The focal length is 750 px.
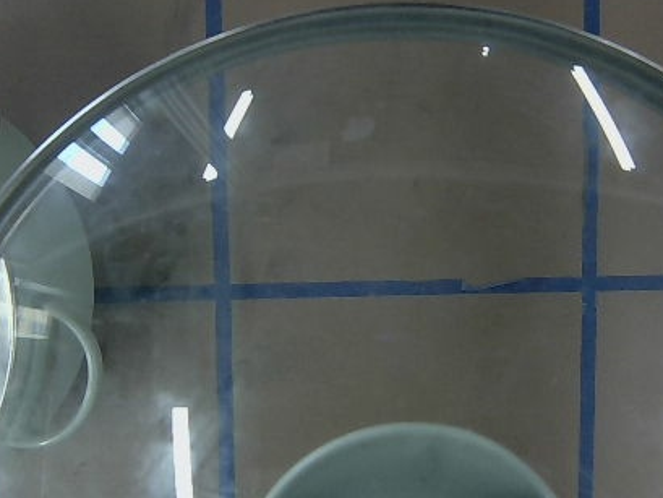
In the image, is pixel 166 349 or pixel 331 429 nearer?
pixel 166 349

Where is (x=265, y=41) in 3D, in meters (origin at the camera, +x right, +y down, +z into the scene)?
(-0.016, -0.050, 0.182)

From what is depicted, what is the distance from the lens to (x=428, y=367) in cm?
47.6

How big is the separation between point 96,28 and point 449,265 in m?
0.261

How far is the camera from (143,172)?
0.204 metres

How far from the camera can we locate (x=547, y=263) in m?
0.477

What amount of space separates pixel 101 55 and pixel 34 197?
0.992 ft

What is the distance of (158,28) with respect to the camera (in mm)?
464

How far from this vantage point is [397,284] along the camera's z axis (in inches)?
18.54

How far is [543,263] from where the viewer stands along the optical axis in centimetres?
47.6

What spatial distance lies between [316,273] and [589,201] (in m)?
0.176

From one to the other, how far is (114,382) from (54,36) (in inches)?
8.52

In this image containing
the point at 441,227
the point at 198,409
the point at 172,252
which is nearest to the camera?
the point at 172,252

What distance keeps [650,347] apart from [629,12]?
21.6 centimetres

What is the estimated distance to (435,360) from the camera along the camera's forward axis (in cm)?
47.7

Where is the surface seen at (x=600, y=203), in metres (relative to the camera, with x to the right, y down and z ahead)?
(0.165, -0.028, 0.454)

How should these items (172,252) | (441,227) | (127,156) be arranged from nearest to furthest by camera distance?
(127,156), (172,252), (441,227)

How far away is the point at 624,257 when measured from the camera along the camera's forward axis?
47.8 centimetres

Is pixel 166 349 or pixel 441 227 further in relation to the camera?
pixel 441 227

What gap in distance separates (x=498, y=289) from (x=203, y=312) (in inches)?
7.33

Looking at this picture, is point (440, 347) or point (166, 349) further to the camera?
point (440, 347)

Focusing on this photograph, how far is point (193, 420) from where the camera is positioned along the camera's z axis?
43.2cm

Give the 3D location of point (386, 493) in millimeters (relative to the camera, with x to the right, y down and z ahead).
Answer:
(10, 46, 140)
